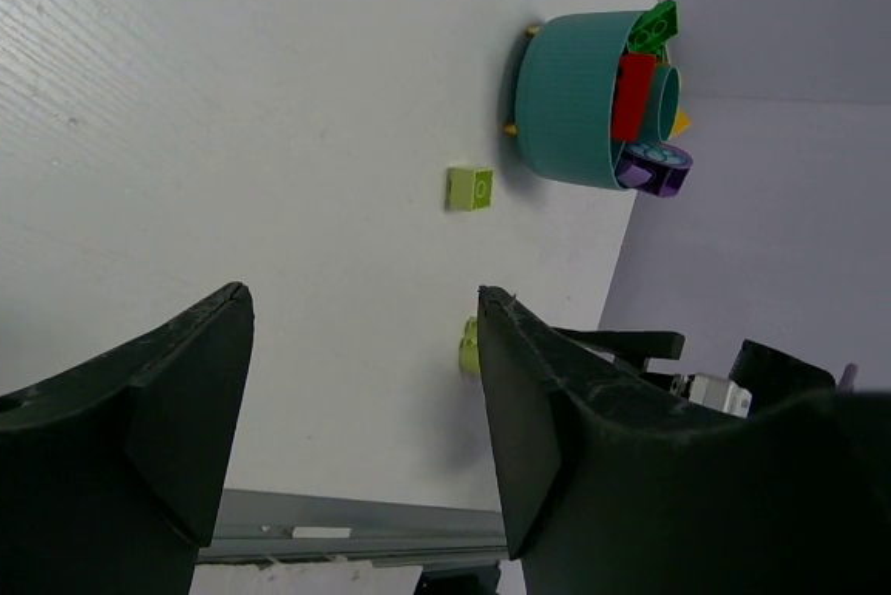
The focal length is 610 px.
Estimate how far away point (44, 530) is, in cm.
6.2
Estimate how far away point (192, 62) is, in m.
0.272
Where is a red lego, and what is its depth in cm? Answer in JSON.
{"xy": [635, 73], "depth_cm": 44.9}
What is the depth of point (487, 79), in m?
0.485
